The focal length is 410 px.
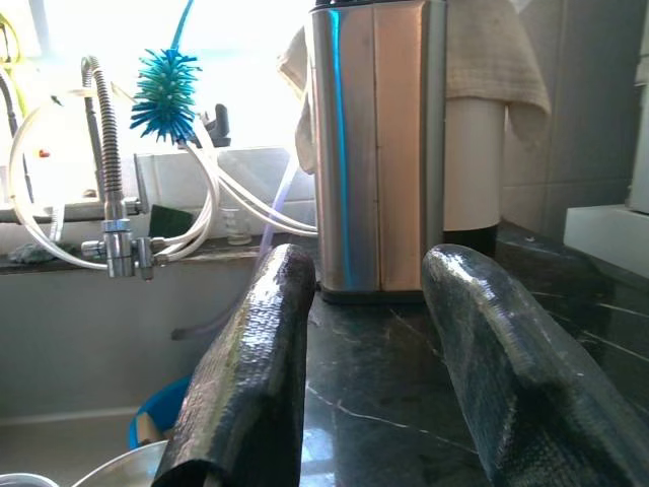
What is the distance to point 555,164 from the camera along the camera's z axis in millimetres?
591

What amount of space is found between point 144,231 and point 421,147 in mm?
401

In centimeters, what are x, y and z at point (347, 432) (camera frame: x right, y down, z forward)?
(1.2, 9.8, 20.2)

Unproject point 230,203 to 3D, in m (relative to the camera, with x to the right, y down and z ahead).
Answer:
(-0.121, -0.045, 0.527)

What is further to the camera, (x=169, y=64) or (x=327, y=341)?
(x=169, y=64)

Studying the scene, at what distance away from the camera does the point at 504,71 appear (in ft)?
1.326

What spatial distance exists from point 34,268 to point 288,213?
0.331 m

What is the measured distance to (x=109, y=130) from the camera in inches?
14.59

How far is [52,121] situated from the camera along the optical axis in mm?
506

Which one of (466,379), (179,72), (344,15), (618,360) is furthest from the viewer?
(179,72)

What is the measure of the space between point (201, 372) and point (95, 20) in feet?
2.034

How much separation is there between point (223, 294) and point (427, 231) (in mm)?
300

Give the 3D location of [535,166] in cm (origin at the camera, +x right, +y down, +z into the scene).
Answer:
(31.2, -10.4, 59.2)

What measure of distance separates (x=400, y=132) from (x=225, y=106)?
0.337 m

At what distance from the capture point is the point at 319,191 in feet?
1.132

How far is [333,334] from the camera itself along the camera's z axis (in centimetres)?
30.3

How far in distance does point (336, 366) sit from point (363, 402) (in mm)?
39

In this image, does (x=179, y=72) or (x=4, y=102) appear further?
(x=4, y=102)

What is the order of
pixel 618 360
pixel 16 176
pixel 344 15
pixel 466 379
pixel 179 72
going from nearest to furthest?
pixel 466 379 → pixel 618 360 → pixel 344 15 → pixel 179 72 → pixel 16 176

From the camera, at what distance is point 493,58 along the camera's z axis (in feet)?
1.321

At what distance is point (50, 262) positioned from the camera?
521 millimetres

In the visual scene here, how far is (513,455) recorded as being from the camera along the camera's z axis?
60 mm

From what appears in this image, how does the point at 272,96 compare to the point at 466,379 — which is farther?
the point at 272,96
